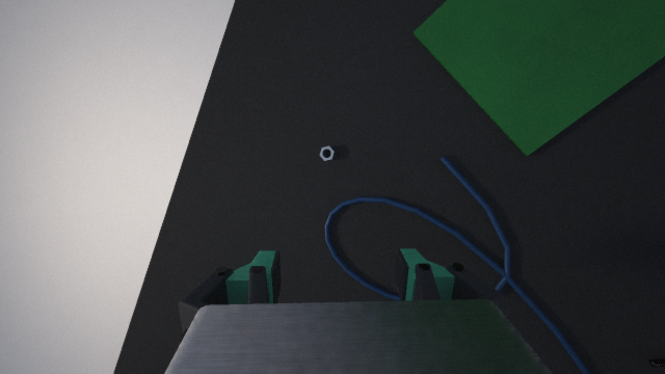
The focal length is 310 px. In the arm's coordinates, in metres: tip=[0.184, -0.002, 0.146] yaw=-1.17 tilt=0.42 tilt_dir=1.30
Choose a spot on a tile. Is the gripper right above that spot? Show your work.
Tile: at (543, 56)
Where the gripper would land: (362, 239)
Gap right in the picture: about 0.107 m
Gap up in the picture: about 0.116 m
Picture right, in the arm's axes = (cos(yaw), sin(yaw)) = (cos(-1.17), sin(-1.17)) = (0.390, -0.921)
Picture up, in the arm's axes = (-sin(yaw), cos(yaw)) = (0.921, 0.390)
Move = gap right * picture right + gap up * picture up = 0.107 * (0.390, -0.921) + 0.116 * (0.921, 0.390) = (0.149, -0.053) m
Target = tip + move = (0.184, -0.002) + (0.149, -0.053) = (0.333, -0.055) m
Length of the move = sqrt(0.149^2 + (-0.053)^2) = 0.158 m
Lined up (within 0.02 m)? 0.158 >= 0.02, so no
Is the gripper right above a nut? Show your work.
Nut: at (323, 153)
Where the gripper would land: (362, 239)
Gap right in the picture: about -0.028 m
Gap up in the picture: about 0.062 m
Picture right, in the arm's axes = (cos(yaw), sin(yaw)) = (cos(-1.17), sin(-1.17)) = (0.390, -0.921)
Picture up, in the arm's axes = (-sin(yaw), cos(yaw)) = (0.921, 0.390)
Move = gap right * picture right + gap up * picture up = -0.028 * (0.390, -0.921) + 0.062 * (0.921, 0.390) = (0.046, 0.050) m
Target = tip + move = (0.184, -0.002) + (0.046, 0.050) = (0.230, 0.048) m
Length of the move = sqrt(0.046^2 + 0.050^2) = 0.068 m
Lined up (within 0.02 m)? 0.068 >= 0.02, so no
